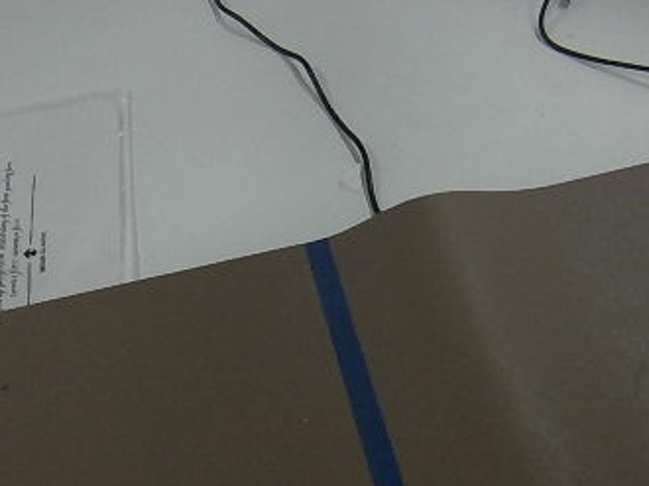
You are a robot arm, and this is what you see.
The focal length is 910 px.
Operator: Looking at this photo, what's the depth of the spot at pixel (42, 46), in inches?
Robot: 26.4 in.
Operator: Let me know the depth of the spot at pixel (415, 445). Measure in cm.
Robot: 32.3 cm.
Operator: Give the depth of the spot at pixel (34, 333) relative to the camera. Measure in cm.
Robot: 37.1 cm.
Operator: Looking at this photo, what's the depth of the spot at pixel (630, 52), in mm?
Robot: 613 mm.
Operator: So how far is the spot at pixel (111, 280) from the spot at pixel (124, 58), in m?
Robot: 0.203 m.
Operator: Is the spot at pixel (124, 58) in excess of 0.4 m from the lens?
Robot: Yes.
